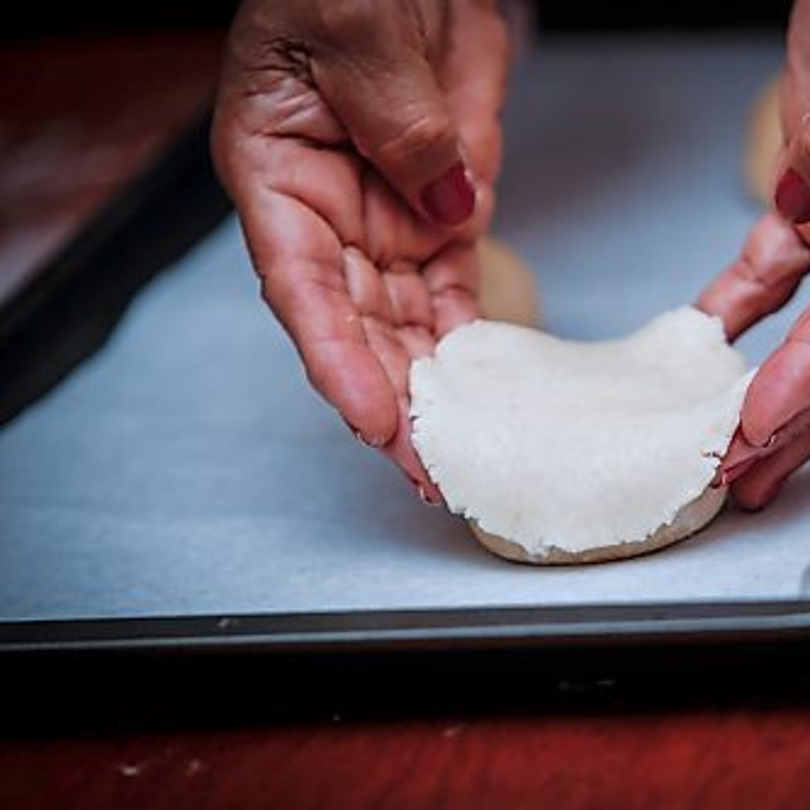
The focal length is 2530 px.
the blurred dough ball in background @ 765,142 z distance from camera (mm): 820
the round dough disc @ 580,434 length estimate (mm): 79
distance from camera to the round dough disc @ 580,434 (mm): 620
